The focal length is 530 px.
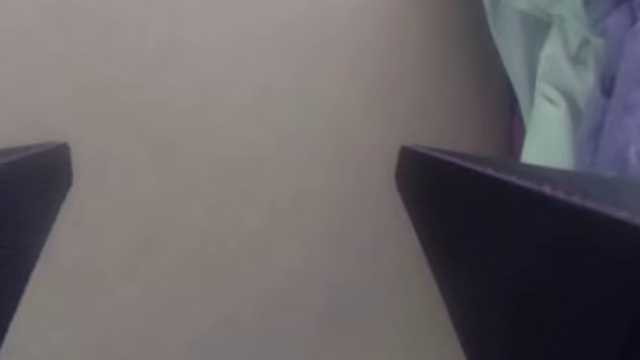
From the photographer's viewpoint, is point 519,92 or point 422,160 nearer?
point 422,160

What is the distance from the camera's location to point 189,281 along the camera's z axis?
0.300 metres

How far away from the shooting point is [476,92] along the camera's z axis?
355 mm

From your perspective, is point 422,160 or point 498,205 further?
point 422,160

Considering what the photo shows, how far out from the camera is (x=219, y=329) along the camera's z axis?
12.23 inches

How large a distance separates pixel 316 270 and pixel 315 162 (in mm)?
68

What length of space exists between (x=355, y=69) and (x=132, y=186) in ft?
0.487

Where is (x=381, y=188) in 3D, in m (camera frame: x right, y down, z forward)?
(0.039, 0.006, 0.336)

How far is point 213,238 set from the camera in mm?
301

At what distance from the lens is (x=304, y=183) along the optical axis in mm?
316

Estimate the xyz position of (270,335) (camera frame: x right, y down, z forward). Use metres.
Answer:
(-0.027, 0.098, 0.323)

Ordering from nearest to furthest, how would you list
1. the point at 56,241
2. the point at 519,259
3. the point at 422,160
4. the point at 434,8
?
the point at 519,259 < the point at 422,160 < the point at 56,241 < the point at 434,8

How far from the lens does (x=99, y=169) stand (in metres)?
0.273

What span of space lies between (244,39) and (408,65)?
108 millimetres

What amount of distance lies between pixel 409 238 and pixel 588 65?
154 millimetres

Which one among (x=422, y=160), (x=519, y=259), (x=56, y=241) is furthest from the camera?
(x=56, y=241)

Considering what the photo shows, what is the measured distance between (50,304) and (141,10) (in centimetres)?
17.8

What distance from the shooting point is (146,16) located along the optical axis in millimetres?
270

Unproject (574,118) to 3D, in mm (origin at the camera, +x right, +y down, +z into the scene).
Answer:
(150, -26, 288)

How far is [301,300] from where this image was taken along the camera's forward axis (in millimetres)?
326

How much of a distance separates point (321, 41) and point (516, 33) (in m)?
0.124

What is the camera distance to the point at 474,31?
0.349 metres

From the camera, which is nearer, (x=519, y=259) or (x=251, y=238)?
(x=519, y=259)
